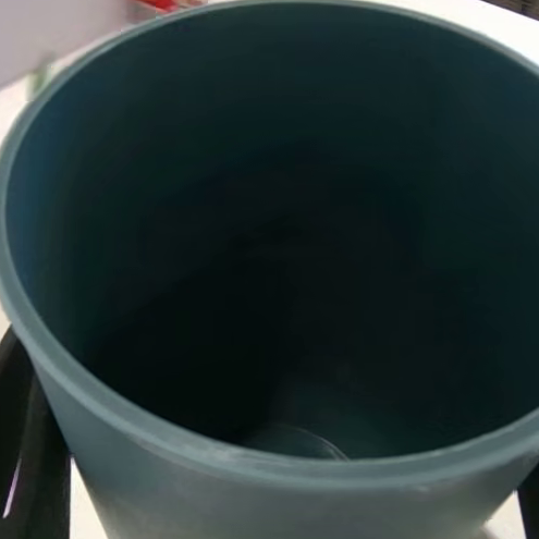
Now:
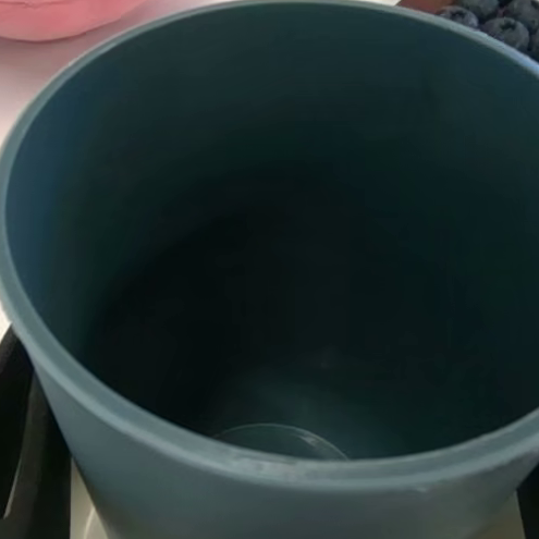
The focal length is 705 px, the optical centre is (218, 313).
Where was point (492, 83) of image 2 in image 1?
on the gripper
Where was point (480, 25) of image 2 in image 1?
hidden
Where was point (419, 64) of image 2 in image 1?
on the gripper
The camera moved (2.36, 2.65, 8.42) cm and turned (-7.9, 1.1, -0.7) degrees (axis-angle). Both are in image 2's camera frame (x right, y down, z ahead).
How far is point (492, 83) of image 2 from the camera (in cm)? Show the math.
Same point in image 1: it moves with the camera, so can't triangulate
Estimated depth ~ 10.1 cm
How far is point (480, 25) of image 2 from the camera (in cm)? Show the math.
Same point in image 1: hidden, so can't triangulate
Estimated depth ~ 25.8 cm
